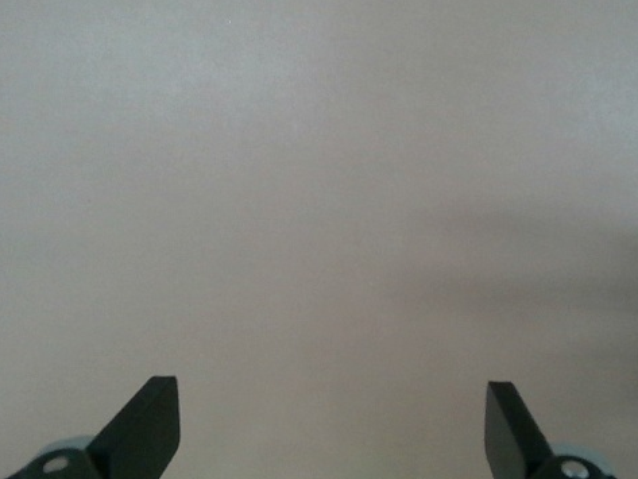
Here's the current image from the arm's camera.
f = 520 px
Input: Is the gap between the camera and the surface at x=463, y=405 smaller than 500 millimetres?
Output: no
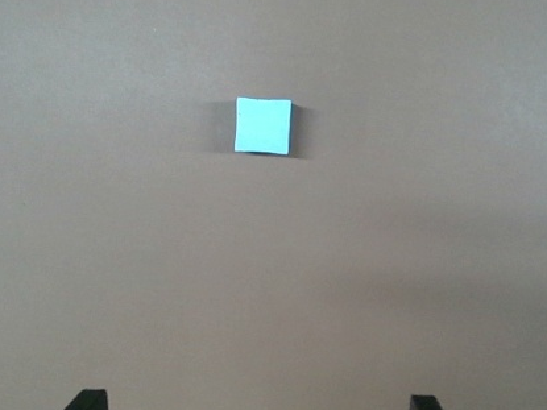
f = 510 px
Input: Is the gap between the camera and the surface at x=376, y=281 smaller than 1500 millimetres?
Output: yes
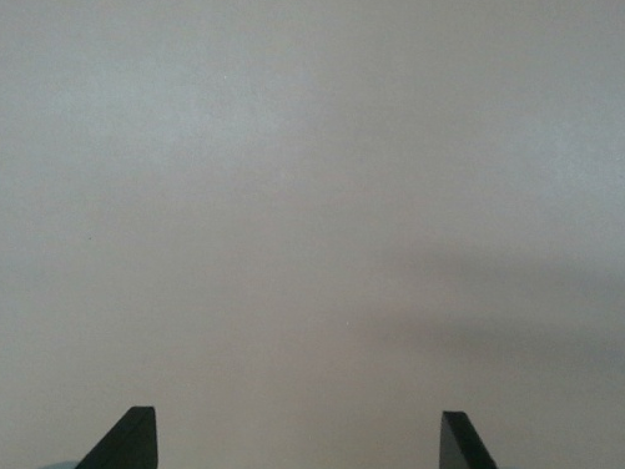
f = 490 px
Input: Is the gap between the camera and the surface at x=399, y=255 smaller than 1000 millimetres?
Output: yes
